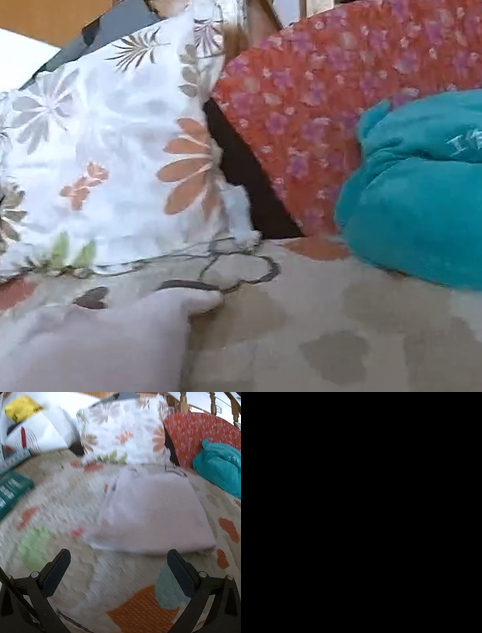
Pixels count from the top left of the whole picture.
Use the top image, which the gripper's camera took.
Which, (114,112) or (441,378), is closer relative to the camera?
(441,378)

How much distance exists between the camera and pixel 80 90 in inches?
23.50

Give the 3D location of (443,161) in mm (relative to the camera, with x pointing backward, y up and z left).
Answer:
(-408, 49, -219)

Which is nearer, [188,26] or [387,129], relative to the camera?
[387,129]

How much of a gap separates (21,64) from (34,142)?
312 mm

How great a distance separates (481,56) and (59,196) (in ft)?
2.144

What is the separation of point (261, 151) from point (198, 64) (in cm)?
16.8

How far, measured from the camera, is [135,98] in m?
0.564

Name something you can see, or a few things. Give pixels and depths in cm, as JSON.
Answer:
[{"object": "floral pillow", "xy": [116, 147], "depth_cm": 56.0}, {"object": "quilt", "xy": [365, 382], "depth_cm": 27.4}, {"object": "red floral cushion", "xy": [365, 56], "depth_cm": 54.9}]

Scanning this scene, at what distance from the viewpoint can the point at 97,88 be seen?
1.921 feet

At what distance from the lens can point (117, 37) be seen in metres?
0.698

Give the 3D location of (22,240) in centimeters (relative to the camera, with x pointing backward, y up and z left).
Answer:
(-58.5, -4.8, 35.4)

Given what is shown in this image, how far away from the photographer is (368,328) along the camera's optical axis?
0.341 metres

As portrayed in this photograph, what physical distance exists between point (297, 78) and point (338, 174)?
0.521 ft

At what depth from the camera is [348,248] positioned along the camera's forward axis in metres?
0.521

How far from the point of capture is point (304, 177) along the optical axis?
61.4 cm

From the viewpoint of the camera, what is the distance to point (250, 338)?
1.131 ft

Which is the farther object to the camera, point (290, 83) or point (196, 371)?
point (290, 83)
